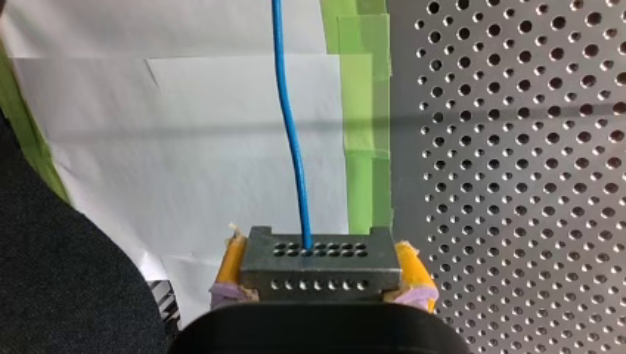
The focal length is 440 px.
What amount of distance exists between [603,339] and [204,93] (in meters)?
0.416

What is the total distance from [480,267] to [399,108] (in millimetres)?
159

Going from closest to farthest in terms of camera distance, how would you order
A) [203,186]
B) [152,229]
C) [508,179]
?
1. [508,179]
2. [203,186]
3. [152,229]

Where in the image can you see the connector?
(318, 273)

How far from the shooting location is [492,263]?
38.6 cm

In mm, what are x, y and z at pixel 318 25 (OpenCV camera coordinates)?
(3, -130, 352)

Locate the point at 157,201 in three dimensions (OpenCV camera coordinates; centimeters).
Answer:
(-18.4, 1.4, 52.1)

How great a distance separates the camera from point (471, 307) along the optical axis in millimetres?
415

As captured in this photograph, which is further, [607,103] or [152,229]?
[152,229]

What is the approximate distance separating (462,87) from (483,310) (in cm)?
20.5

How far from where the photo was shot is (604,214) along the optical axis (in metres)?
0.339

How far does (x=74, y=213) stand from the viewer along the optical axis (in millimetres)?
564

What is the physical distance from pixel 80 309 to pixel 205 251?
152 mm

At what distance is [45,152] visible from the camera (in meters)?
0.539

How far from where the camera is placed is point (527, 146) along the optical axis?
0.335 metres

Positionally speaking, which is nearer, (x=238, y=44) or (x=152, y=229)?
(x=238, y=44)

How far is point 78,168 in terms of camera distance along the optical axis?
53.4 centimetres

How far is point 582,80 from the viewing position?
306mm
